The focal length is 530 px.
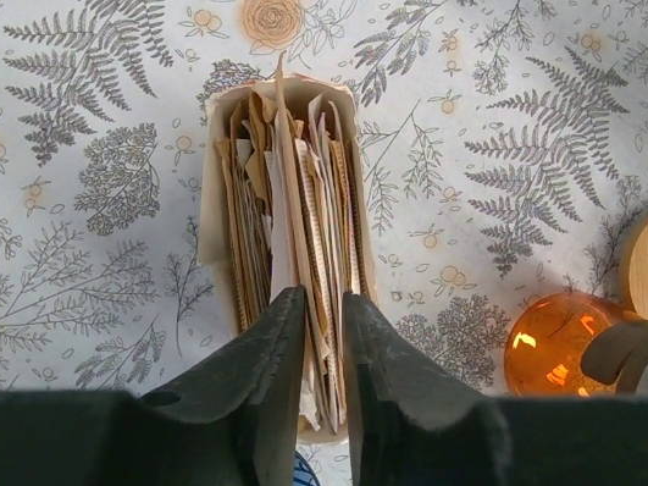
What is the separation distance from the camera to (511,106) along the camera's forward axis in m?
0.34

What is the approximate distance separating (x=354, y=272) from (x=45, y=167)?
228 millimetres

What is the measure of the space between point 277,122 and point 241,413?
0.514ft

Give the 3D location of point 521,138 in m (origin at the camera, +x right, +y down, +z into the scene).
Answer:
(0.130, -0.069, 0.343)

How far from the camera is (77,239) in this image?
1.074ft

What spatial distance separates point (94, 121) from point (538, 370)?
12.37 inches

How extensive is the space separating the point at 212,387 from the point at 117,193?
27.8 centimetres

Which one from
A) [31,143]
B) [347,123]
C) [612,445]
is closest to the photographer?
[612,445]

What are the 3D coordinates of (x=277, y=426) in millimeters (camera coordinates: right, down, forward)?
(-8, 33, 94)

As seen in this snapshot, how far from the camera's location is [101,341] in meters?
0.33

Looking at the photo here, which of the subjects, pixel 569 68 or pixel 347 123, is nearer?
pixel 347 123

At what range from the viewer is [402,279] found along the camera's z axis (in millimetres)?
336

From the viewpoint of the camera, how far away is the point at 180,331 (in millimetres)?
329

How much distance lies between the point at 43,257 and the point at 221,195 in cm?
18.3

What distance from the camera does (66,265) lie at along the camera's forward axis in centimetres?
32.6

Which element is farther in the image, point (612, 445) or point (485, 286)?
point (485, 286)

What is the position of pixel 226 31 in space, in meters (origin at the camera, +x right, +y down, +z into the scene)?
(-0.062, -0.136, 0.335)

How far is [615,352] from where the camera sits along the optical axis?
0.24 metres

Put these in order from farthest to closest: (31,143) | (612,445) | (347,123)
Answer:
(31,143), (347,123), (612,445)

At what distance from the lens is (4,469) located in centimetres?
3.1

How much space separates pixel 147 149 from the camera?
331 mm

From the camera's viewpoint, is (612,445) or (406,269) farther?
(406,269)

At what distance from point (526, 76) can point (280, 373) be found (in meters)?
0.32
